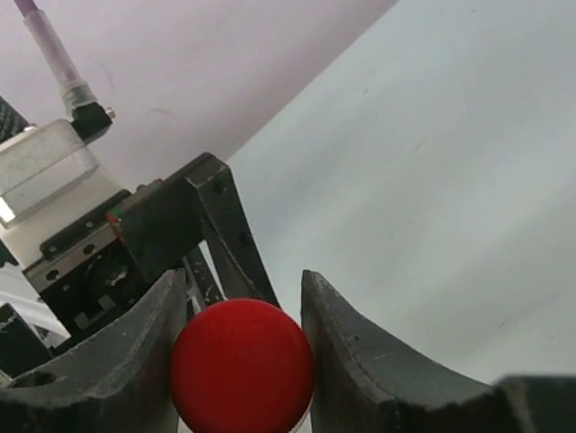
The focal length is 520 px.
> How far away from the viewer does the spot at x=468, y=346 sit? [centimeters]
about 48.3 centimeters
> What is the depth separation between the spot at x=279, y=427 and the spot at x=129, y=103, the farther of the two? [centimeters]
about 65.9 centimeters
> What's the depth of the spot at x=526, y=23 in this frame? [centimeters]
about 63.3 centimeters
> Is the separation between the spot at x=19, y=323 and the camera under 10 centimeters? (Y/N)
N
